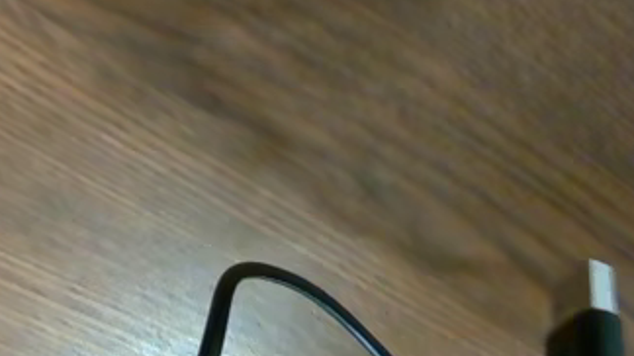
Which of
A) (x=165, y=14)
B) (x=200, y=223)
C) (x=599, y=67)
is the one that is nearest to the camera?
(x=165, y=14)

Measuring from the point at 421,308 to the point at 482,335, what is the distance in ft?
0.083

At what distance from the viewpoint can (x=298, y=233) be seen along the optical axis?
0.171 metres

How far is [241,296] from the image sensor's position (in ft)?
0.566

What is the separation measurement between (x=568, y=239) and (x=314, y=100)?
93 millimetres

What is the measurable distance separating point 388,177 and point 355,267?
2.7 cm

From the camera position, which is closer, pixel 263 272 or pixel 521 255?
pixel 263 272

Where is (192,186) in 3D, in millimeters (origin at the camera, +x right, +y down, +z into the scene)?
(-31, 2, 156)

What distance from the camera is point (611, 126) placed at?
0.630 ft

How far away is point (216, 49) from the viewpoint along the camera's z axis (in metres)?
0.147

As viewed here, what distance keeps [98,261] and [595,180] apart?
141 millimetres

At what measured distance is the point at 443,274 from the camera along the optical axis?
0.192m

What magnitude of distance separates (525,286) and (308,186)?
7.9 centimetres

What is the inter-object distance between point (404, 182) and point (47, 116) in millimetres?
93

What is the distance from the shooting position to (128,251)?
0.156 metres

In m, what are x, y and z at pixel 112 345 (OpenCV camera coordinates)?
(-0.055, 0.045, 0.165)

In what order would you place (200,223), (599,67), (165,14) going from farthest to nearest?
(599,67) → (200,223) → (165,14)

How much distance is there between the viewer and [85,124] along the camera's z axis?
0.142 metres

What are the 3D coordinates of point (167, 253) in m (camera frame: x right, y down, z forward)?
(-0.039, 0.019, 0.160)

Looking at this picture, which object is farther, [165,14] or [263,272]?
[263,272]

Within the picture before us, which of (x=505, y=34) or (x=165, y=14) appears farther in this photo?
(x=505, y=34)

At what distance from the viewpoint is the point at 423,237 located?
0.185 meters

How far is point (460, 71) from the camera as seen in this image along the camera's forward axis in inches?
6.71
